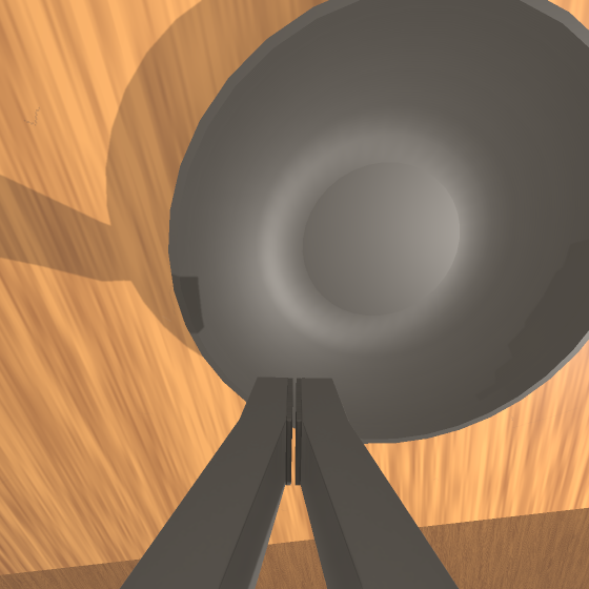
[request] For this image, determine the depth of the bowl seen at (394, 210).
A: 10 cm
B: 16 cm
[reply] B
[request] For this image, determine the depth of the spot at (571, 301).
A: 10 cm
B: 24 cm
C: 15 cm
[reply] C
[request] For this image, determine the depth of the spot at (48, 153).
A: 73 cm
B: 43 cm
C: 15 cm
D: 26 cm
[reply] C
[request] For this image, determine the depth of the spot at (452, 423).
A: 17 cm
B: 9 cm
[reply] A
[request] For this image, determine the depth of the spot at (349, 322).
A: 12 cm
B: 19 cm
[reply] B
[request] For this image, determine the depth of the spot at (568, 285).
A: 3 cm
B: 2 cm
C: 16 cm
D: 7 cm
[reply] C
